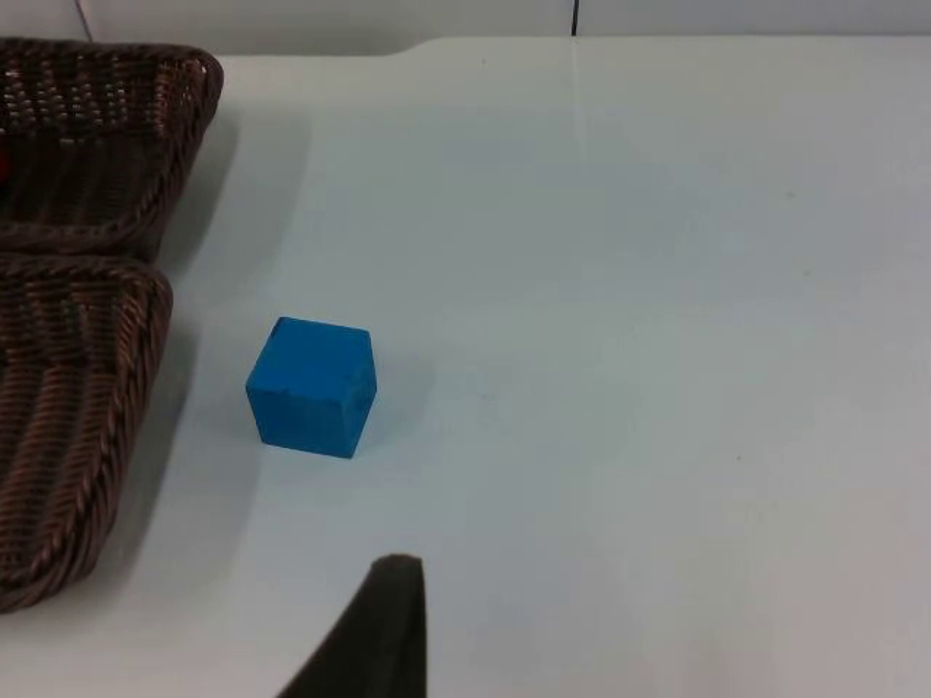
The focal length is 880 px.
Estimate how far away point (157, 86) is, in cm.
59.6
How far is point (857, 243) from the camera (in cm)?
56.9
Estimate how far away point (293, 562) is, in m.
0.429
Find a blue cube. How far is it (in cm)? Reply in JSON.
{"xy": [312, 386], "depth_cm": 43.5}
